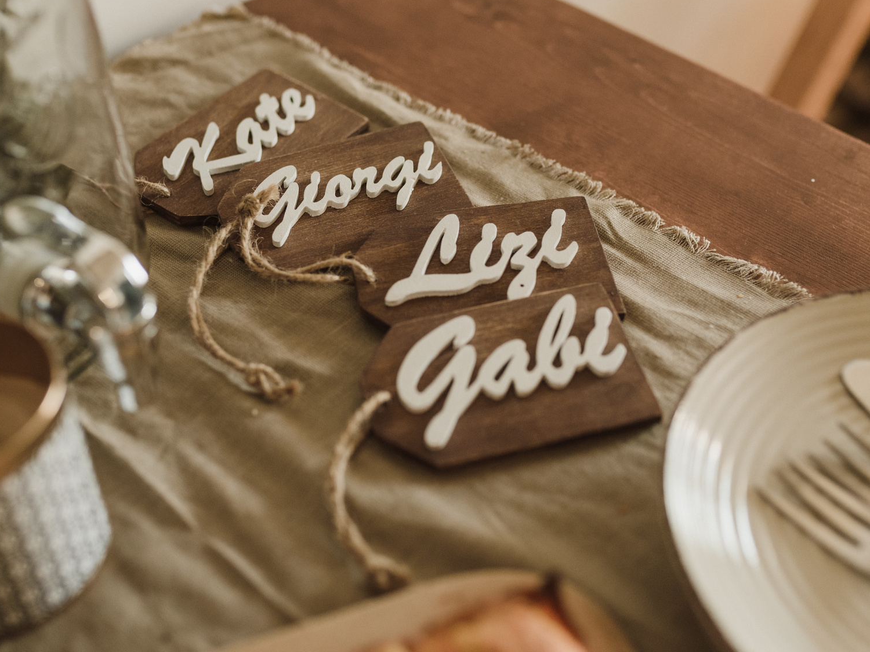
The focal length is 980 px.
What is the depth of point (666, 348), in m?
0.356
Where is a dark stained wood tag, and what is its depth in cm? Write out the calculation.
Pixel: (510, 373)
Edge pixels: (368, 395), (635, 361)
Size in pixels = sqrt((635 - 368)**2 + (395 - 361)**2) = 269 px
Physical size ~ 9.2 cm
Distance = focal length * physical size / size in pixels = 980 * 9.2 / 269 = 33.5 cm
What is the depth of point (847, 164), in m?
0.425
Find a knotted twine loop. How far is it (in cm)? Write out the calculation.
Pixel: (264, 268)
Edge pixels: (254, 387), (272, 184)
Size in pixels = sqrt((272 - 254)**2 + (387 - 184)**2) = 204 px
Physical size ~ 7.8 cm
Distance = focal length * physical size / size in pixels = 980 * 7.8 / 204 = 37.5 cm
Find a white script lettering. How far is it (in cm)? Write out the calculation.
Pixel: (500, 365)
Edge pixels: (399, 393), (608, 337)
Size in pixels = sqrt((608 - 399)**2 + (393 - 337)**2) = 216 px
Physical size ~ 7.4 cm
Distance = focal length * physical size / size in pixels = 980 * 7.4 / 216 = 33.6 cm
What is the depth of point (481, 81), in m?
0.484
